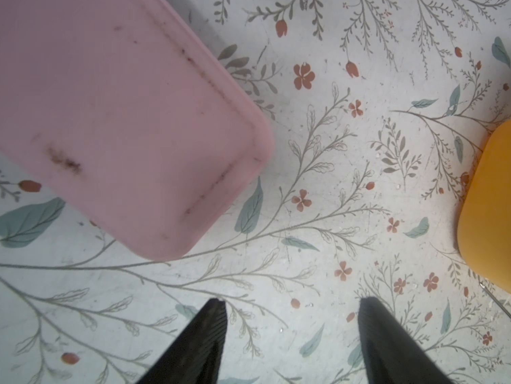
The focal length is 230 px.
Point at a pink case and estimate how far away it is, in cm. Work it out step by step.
Location: (105, 100)
Opposite edges: (35, 178), (166, 2)
Size in pixels = √((166 - 35)² + (178 - 2)²) = 219 px
True size ≈ 8.8 cm
Depth = focal length × true size / size in pixels = 230 × 8.8 / 219 = 9.2 cm
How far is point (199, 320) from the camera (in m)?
0.079
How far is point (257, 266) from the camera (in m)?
0.152
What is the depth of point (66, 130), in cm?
9.2
